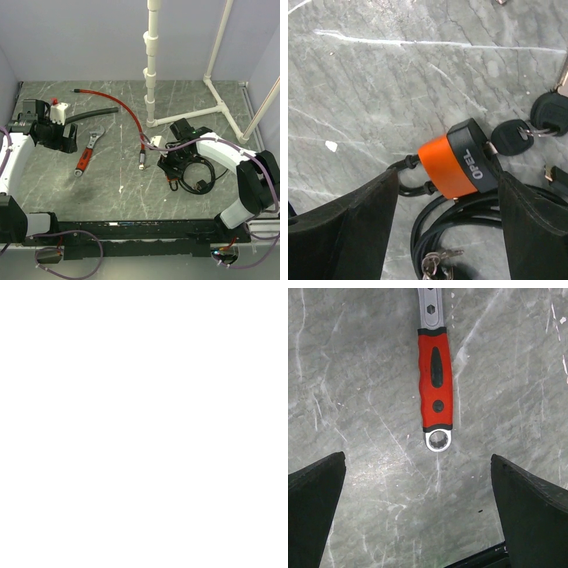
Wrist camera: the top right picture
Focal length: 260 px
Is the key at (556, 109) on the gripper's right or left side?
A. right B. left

A. right

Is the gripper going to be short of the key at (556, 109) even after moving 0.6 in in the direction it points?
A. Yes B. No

A. Yes

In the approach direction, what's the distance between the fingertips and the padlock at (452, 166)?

0.5 in

